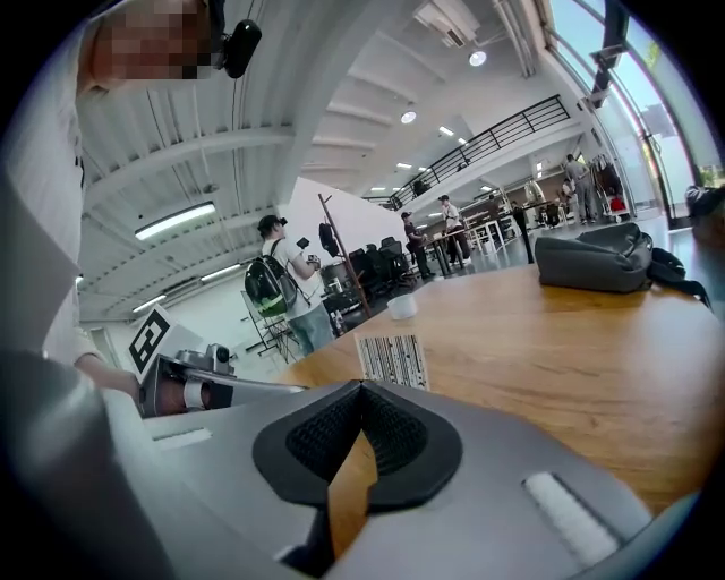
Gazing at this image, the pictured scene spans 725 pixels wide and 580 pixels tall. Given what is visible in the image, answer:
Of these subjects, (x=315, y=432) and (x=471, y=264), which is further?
(x=471, y=264)

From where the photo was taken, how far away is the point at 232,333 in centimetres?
406.4

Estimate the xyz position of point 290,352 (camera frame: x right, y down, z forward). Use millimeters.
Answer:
(-1475, 1197, 3278)

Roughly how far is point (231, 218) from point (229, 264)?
6.067 ft

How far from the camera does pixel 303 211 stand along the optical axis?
2949mm

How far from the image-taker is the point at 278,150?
1671 mm

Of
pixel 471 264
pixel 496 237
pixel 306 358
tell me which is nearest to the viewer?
pixel 306 358

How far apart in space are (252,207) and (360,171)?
348.4 centimetres

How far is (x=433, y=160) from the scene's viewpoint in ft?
15.756

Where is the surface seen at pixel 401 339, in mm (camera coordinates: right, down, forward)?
(41, 47, 174)

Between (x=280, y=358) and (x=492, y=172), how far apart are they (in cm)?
733.6

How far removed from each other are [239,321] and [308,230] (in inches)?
131.53

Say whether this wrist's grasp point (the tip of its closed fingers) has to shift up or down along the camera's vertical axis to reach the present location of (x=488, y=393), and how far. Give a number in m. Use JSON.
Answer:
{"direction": "down", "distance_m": 0.084}

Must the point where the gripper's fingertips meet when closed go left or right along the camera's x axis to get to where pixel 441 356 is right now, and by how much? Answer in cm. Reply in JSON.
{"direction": "right", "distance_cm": 16.6}

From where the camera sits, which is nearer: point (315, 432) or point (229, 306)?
point (315, 432)

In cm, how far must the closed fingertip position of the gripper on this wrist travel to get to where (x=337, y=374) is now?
35.0

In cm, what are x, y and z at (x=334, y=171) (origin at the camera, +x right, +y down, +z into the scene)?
(-80.7, -358.8, 434.4)

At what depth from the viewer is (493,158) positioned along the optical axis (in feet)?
10.875

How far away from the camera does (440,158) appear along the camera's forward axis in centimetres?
465.2

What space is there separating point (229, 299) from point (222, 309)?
0.346 meters

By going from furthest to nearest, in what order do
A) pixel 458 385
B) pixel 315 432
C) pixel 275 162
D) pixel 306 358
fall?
1. pixel 275 162
2. pixel 306 358
3. pixel 458 385
4. pixel 315 432

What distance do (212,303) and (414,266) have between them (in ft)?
17.810

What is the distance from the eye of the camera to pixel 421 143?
419.0 cm

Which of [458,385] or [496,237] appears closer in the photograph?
[458,385]

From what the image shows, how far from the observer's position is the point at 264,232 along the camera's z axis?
1228 mm

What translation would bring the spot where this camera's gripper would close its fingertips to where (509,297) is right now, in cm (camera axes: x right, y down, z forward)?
(41.9, -4.5, 29.0)

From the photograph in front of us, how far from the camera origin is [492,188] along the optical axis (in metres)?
4.161
